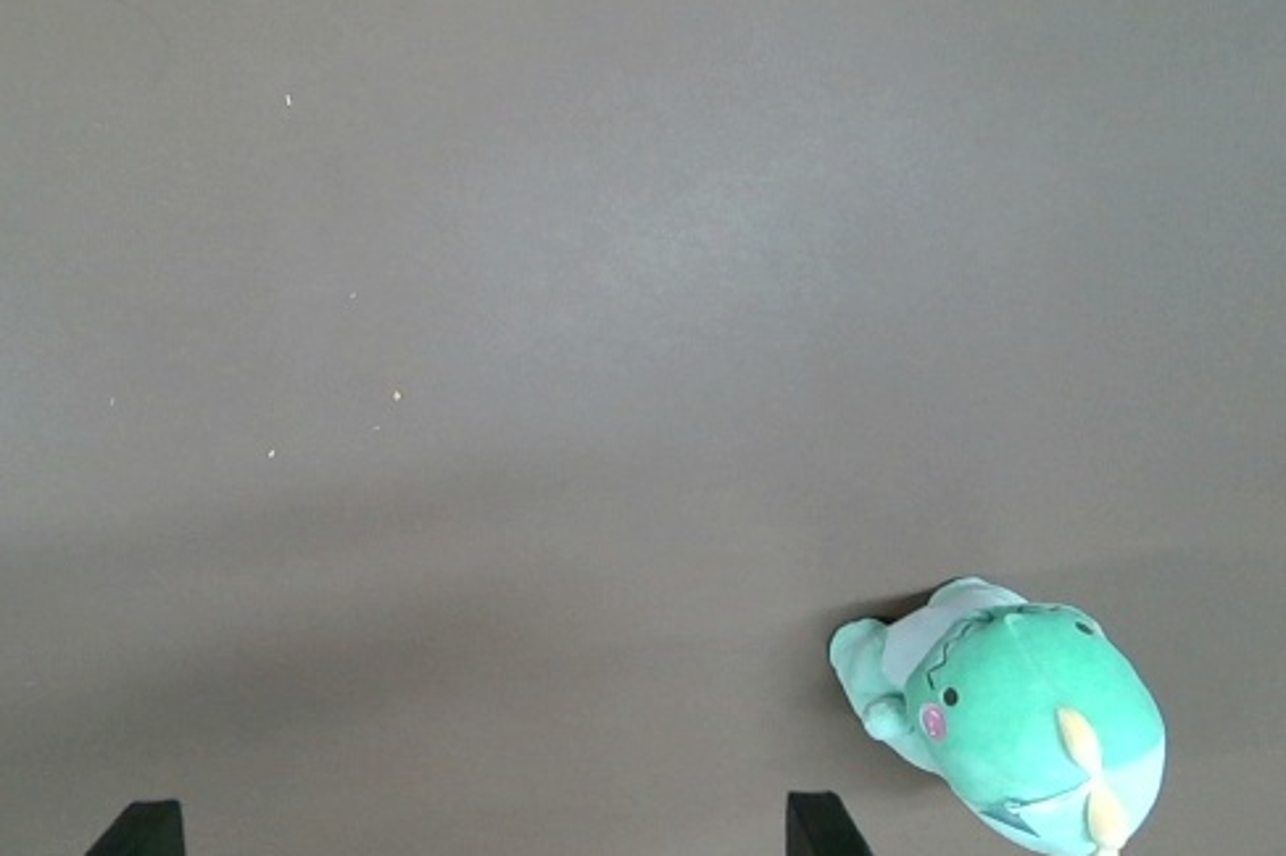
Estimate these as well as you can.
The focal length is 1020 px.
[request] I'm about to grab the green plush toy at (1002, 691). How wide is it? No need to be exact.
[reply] It's about 10 centimetres across.
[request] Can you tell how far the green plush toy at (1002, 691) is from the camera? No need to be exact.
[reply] Roughly 44 centimetres from the viewpoint.
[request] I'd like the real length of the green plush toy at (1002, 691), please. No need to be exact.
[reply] It's about 15 centimetres long.
